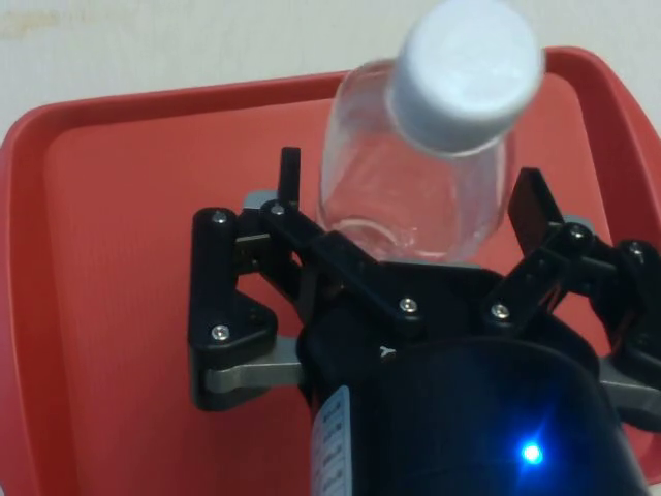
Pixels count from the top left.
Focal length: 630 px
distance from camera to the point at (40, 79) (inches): 14
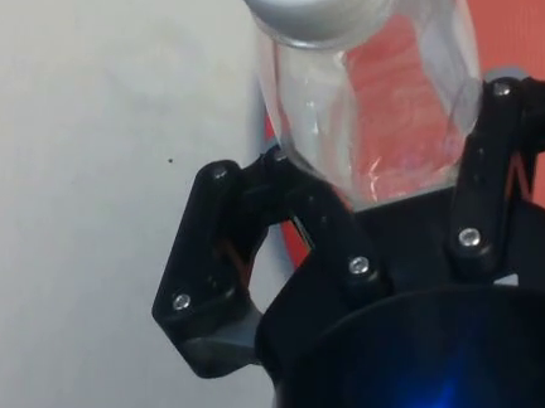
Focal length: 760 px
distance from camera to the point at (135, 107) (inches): 21
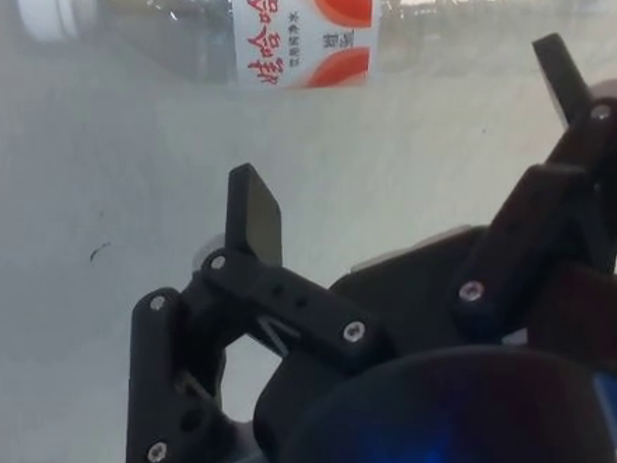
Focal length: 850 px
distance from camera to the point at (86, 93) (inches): 14
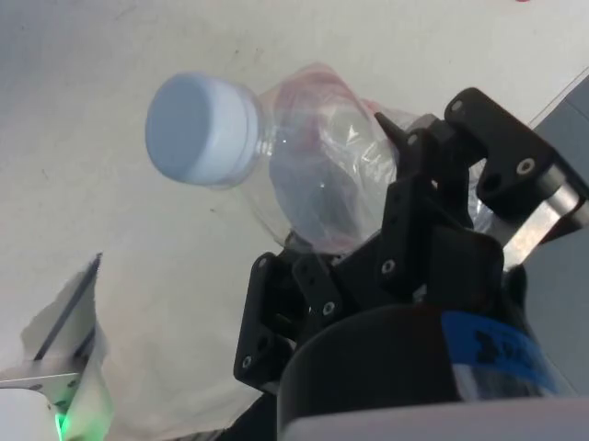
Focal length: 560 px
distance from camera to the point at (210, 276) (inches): 23
